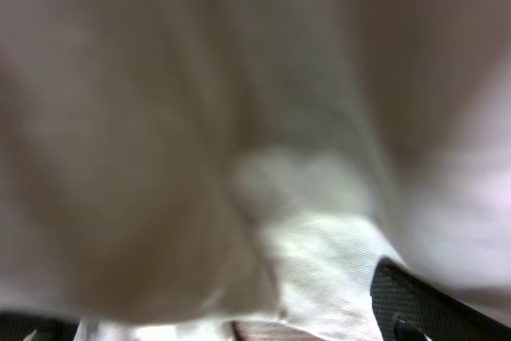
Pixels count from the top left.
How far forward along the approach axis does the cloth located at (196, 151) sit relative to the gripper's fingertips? Roughly 0.7 cm.
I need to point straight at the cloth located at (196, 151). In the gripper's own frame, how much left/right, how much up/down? Left 0.9 cm, then up 4.1 cm.
